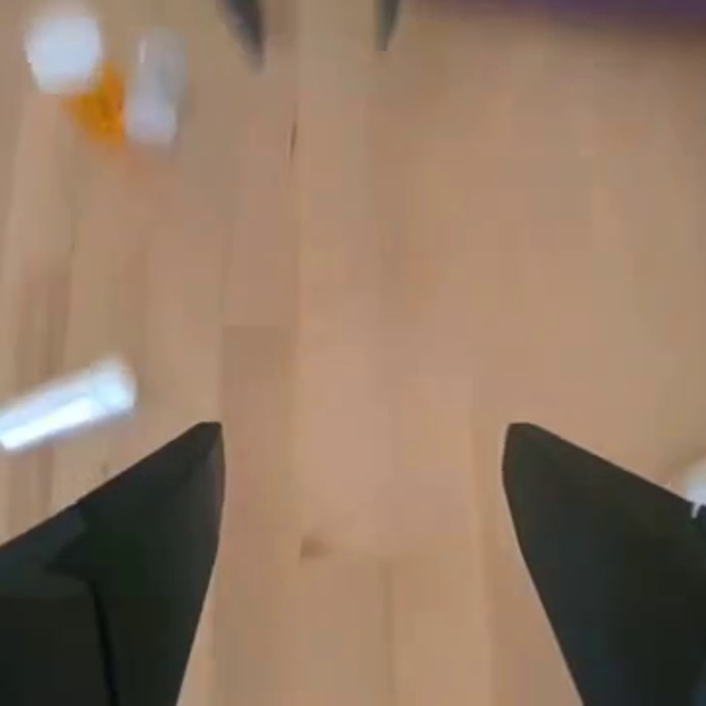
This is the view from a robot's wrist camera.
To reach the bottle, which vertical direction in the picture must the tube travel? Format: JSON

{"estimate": "up"}

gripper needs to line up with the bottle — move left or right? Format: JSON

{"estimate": "left"}

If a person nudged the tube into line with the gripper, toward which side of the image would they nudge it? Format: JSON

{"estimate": "right"}

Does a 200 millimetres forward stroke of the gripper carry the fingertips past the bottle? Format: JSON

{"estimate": false}

